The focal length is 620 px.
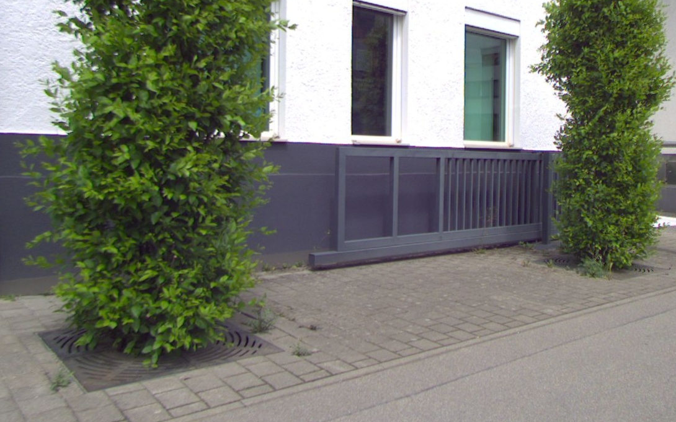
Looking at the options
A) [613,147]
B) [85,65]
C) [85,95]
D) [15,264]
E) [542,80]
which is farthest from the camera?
[542,80]

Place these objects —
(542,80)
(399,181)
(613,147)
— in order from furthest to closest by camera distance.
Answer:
(542,80) → (399,181) → (613,147)

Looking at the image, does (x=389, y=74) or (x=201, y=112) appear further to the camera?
(x=389, y=74)

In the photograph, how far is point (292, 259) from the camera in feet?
23.4

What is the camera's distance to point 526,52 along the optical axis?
9.54 m

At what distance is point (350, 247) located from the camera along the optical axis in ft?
23.4

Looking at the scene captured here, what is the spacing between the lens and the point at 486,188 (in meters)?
8.64

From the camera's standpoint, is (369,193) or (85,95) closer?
(85,95)

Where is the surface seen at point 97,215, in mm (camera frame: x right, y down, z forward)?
(-1506, 22, 4007)

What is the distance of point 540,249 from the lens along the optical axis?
8644 mm

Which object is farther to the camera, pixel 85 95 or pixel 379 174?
pixel 379 174

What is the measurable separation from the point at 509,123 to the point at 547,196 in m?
1.31

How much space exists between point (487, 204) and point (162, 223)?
619 centimetres

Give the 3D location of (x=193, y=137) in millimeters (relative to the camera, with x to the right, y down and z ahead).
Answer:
(-1041, -514, 4509)

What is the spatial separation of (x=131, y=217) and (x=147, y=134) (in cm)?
55

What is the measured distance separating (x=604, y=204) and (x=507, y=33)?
11.1ft

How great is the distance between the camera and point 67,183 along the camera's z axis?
12.7ft

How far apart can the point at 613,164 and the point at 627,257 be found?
1.10m

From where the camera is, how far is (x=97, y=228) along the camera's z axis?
4.25m

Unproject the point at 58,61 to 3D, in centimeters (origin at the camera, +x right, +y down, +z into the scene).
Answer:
(-189, -98, 426)

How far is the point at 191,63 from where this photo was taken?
416 centimetres

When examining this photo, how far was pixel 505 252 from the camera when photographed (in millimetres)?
8368

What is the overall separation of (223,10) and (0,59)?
2532mm
